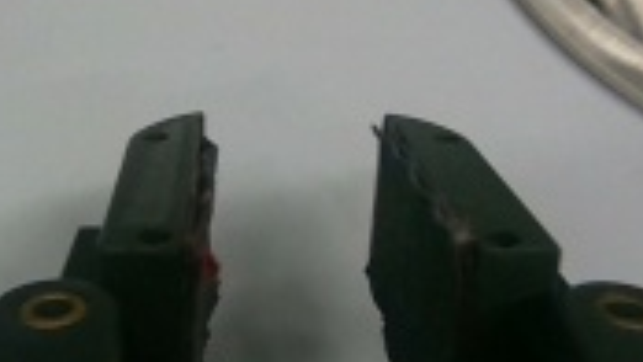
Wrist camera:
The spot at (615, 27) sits 157 millimetres from the camera.
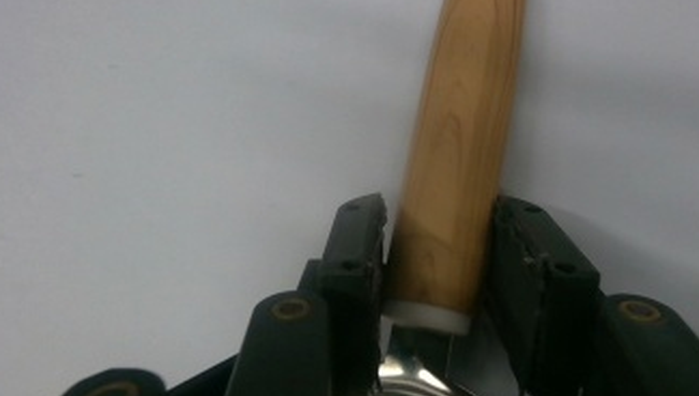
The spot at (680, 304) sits 100 millimetres from the camera.
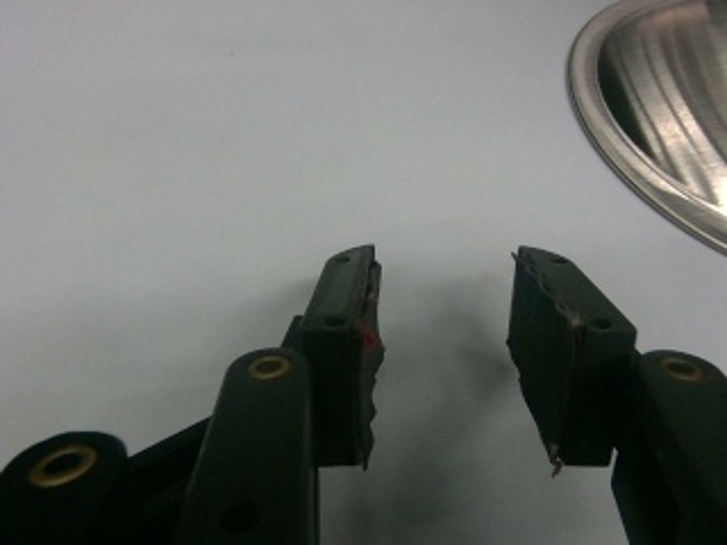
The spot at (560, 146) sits 148 millimetres from the camera.
